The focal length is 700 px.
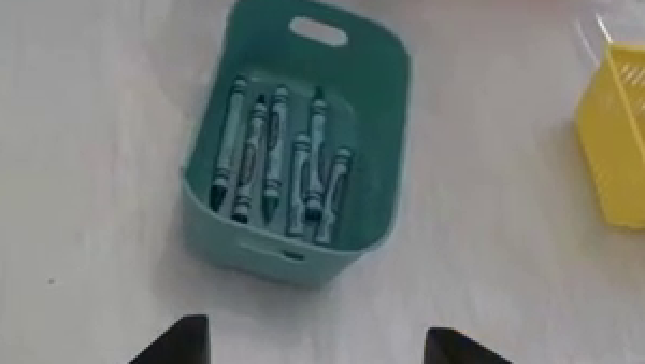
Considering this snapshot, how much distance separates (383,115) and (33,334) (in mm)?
224

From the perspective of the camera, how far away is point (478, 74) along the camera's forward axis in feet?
1.645

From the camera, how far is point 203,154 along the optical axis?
1.236 feet

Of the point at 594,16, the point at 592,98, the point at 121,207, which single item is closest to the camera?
the point at 121,207

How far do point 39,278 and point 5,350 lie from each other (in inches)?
1.53

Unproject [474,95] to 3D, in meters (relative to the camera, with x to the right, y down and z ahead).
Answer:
(0.102, -0.058, 0.488)

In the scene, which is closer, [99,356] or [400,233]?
[99,356]

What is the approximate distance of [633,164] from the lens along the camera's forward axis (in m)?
0.434

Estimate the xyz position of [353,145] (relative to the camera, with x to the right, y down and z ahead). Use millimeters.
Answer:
(18, -21, 425)

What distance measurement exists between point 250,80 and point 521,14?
24.0 cm

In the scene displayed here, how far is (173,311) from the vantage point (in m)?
0.340

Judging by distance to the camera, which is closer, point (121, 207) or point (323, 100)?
point (121, 207)

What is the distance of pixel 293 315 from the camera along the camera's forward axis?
14.16 inches

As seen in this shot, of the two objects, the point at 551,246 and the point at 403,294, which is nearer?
the point at 403,294

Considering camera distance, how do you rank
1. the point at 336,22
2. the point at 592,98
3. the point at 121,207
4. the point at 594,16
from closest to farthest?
the point at 121,207, the point at 336,22, the point at 592,98, the point at 594,16

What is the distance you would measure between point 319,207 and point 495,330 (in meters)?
0.122

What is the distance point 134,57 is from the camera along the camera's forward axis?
415mm

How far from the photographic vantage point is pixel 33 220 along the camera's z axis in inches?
13.41

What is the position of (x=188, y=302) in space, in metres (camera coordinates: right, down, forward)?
(-0.069, 0.062, 0.344)

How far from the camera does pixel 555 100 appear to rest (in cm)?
51.2

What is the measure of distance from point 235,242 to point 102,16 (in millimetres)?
189

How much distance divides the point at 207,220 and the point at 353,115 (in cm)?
15.0

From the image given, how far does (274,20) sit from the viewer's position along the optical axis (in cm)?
40.6
